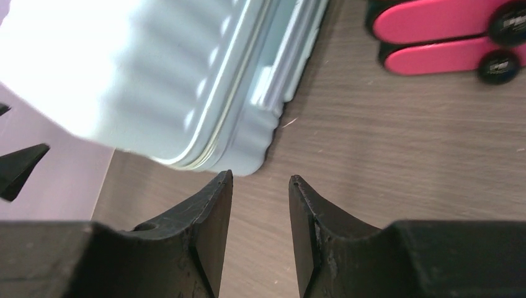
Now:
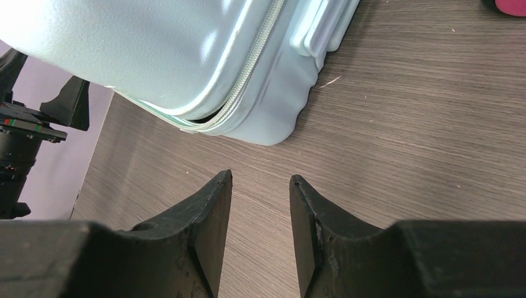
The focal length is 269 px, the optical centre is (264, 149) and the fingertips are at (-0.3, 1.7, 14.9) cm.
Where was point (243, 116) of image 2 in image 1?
[219, 156]
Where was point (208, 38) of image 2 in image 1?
[188, 114]
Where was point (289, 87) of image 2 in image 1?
[255, 131]
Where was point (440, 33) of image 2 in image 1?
[362, 85]
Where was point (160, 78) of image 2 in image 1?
[159, 143]
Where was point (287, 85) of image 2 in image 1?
[252, 131]
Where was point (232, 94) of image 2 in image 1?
[208, 144]
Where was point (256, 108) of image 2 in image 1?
[228, 149]
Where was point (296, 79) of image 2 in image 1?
[259, 125]
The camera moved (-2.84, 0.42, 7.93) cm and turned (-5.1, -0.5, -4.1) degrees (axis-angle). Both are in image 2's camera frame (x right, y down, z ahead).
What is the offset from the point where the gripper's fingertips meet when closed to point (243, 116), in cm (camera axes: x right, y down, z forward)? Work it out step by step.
Match in image 1: (219, 156)
Lens distortion: small
With the camera's turn undone = (219, 156) rotated by (5.1, 0.5, 4.1) degrees = (222, 129)
Parallax in x = 222 - 243 = -21 px
Pixels from centre = 222 - 264 = -42 px
Depth = (focal length * move right - pixels from centre * move ahead) / parallax = (269 * (-2.84) - (-42) * 7.93) / (-21) = (-763.96 - (-333.06)) / (-21) = -430.9 / (-21) = 20.5 cm
Right of the camera = (x - centre x) * depth / focal length = (243 - 264) * 20.5 / 269 = -1.6 cm
Down from the camera = (y - centre y) * depth / focal length = (116 - 149) * 20.5 / 269 = -2.5 cm
Offset = (right, down, depth) - fingertips = (-1.6, -2.5, 20.5) - (-0.3, 1.7, 14.9) = (-1.3, -4.2, 5.6) cm
Would closing now pinch that exact spot? no
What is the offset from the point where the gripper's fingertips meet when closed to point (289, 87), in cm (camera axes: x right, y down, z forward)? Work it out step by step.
Match in image 1: (255, 131)
Lens distortion: small
With the camera's turn undone = (255, 131) rotated by (5.1, 0.5, 4.1) degrees = (259, 106)
Parallax in x = 259 - 289 = -30 px
Pixels from centre = 259 - 264 = -5 px
Depth = (focal length * move right - pixels from centre * move ahead) / parallax = (269 * (-2.84) - (-5) * 7.93) / (-30) = (-763.96 - (-39.65)) / (-30) = -724.31 / (-30) = 24.1 cm
Right of the camera = (x - centre x) * depth / focal length = (289 - 264) * 24.1 / 269 = 2.2 cm
Down from the camera = (y - centre y) * depth / focal length = (87 - 149) * 24.1 / 269 = -5.6 cm
Offset = (right, down, depth) - fingertips = (2.2, -5.6, 24.1) - (-0.3, 1.7, 14.9) = (2.5, -7.3, 9.2) cm
Would closing now pinch that exact spot? no
